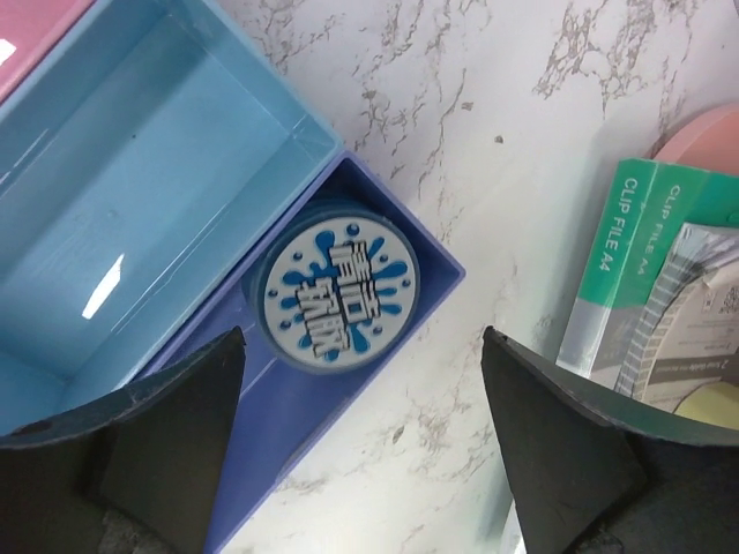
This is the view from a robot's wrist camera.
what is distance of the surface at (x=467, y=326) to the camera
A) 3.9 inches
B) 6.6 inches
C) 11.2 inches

C

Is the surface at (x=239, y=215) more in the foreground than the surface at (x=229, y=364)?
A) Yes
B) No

B

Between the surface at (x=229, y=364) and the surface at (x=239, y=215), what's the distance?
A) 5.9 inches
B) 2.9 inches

B

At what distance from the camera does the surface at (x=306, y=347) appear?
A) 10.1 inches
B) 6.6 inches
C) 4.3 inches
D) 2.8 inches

B

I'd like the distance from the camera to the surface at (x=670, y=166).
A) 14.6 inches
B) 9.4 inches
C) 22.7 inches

B

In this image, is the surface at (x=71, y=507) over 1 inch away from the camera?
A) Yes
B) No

A

